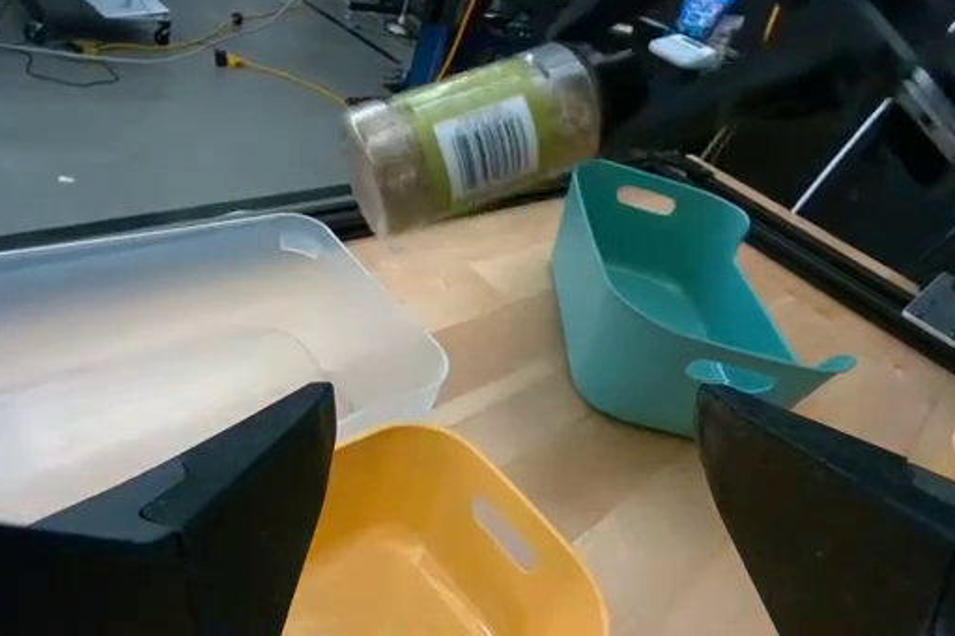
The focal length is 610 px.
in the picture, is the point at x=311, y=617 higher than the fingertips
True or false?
false
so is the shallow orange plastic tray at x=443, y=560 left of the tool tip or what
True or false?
true
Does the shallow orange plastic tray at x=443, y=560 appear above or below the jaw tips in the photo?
below
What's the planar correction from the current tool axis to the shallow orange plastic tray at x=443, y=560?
left: 10mm / down: 127mm
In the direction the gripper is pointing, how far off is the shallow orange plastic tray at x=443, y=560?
100mm
